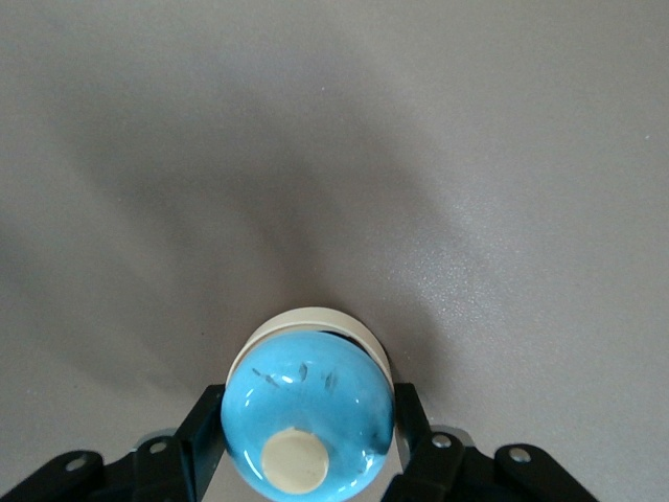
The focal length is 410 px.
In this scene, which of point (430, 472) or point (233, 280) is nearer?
point (430, 472)

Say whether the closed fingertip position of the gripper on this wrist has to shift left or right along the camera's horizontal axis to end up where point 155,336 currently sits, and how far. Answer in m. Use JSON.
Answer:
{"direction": "left", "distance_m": 0.059}

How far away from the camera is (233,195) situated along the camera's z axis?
14.7 centimetres

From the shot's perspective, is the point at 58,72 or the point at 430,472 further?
the point at 58,72

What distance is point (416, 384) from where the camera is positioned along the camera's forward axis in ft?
0.511

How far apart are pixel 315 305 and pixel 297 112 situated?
0.231ft

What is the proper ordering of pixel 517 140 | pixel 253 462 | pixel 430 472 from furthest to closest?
pixel 517 140 → pixel 253 462 → pixel 430 472

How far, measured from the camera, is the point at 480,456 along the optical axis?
112mm

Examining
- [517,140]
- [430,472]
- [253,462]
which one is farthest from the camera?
[517,140]

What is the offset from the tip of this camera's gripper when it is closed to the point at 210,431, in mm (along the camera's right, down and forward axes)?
(-30, -1, -33)

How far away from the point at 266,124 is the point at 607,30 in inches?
4.80

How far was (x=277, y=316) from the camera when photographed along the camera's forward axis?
5.90 inches

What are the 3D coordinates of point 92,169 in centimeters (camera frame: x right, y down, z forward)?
(-8.9, -3.0, 14.7)

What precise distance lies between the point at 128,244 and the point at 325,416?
9.6 centimetres

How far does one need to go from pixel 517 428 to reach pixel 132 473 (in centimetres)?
13.6

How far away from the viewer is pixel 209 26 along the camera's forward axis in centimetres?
13.9

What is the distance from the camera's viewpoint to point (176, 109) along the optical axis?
0.469ft

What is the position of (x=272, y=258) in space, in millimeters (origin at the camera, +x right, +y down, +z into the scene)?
(-24, 2, 150)

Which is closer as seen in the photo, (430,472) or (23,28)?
(430,472)

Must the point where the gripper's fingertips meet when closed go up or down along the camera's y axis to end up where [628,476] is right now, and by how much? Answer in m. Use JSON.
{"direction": "down", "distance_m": 0.029}

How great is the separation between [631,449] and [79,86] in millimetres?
249

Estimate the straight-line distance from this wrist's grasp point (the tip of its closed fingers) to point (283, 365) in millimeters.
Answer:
47

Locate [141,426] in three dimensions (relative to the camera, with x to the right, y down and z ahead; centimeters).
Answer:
(-7.8, 6.9, 16.0)

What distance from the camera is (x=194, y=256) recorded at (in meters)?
0.150

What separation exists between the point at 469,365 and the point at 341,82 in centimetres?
11.5

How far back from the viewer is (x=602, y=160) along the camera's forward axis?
0.469 ft

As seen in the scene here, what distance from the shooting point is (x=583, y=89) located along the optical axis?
0.459ft
